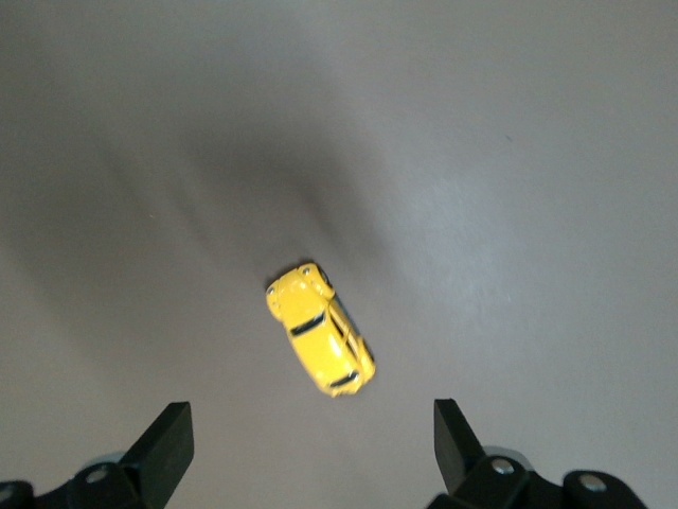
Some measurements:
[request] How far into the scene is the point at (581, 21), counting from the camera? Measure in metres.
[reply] 0.269
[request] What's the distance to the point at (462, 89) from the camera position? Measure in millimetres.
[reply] 281
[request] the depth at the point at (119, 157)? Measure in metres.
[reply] 0.306
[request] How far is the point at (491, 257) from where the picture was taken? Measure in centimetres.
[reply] 30.0
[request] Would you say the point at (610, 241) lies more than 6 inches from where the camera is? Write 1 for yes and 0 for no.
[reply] 1
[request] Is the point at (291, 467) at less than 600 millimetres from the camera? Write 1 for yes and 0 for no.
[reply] 1
